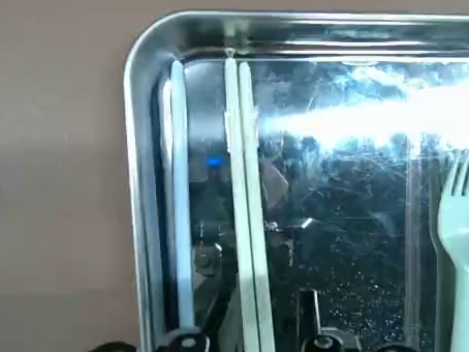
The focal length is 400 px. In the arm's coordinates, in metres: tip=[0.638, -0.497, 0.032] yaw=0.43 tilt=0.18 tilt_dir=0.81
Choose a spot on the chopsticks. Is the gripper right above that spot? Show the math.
Chopsticks: at (248, 196)
Going straight down, the gripper lands at: (264, 295)
Error right in the image ≈ -0.006 m
Error up in the image ≈ 0.042 m
Image right, in the arm's axes = (cos(yaw), sin(yaw)) = (cos(0.43), sin(0.43)) = (0.909, 0.417)
Image up, in the arm's axes = (-sin(yaw), cos(yaw)) = (-0.417, 0.909)
Move = error right * image right + error up * image up = -0.006 * (0.909, 0.417) + 0.042 * (-0.417, 0.909) = (-0.023, 0.036) m
Goal = tip + move = (0.638, -0.497) + (-0.023, 0.036) = (0.615, -0.461) m
Distance to move = sqrt((-0.023)^2 + 0.036^2) = 0.043 m
Lined up (within 0.02 m)? 0.043 >= 0.02, so no
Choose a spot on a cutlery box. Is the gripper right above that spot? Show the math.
Cutlery box: at (360, 35)
Going straight down, the gripper lands at: (264, 295)
Error right in the image ≈ 0.044 m
Error up in the image ≈ 0.113 m
Image right, in the arm's axes = (cos(yaw), sin(yaw)) = (cos(0.43), sin(0.43)) = (0.909, 0.417)
Image up, in the arm's axes = (-sin(yaw), cos(yaw)) = (-0.417, 0.909)
Move = error right * image right + error up * image up = 0.044 * (0.909, 0.417) + 0.113 * (-0.417, 0.909) = (-0.007, 0.121) m
Goal = tip + move = (0.638, -0.497) + (-0.007, 0.121) = (0.631, -0.376) m
Distance to move = sqrt((-0.007)^2 + 0.121^2) = 0.121 m
Lined up (within 0.02 m)? 0.121 >= 0.02, so no
